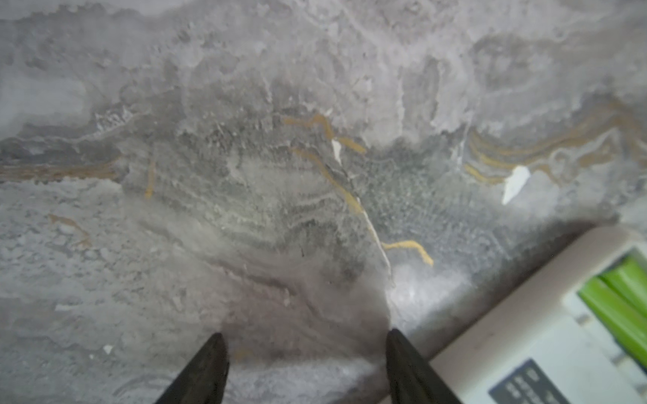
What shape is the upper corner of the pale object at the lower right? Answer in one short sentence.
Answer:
The corner is rounded.
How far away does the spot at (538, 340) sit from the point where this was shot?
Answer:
8.5 cm
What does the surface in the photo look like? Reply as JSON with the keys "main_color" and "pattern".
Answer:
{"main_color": "grey", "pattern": "marbled with yellowish-brown veins"}
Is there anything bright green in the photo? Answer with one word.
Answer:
Yes
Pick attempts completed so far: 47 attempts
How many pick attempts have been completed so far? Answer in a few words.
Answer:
47 attempts
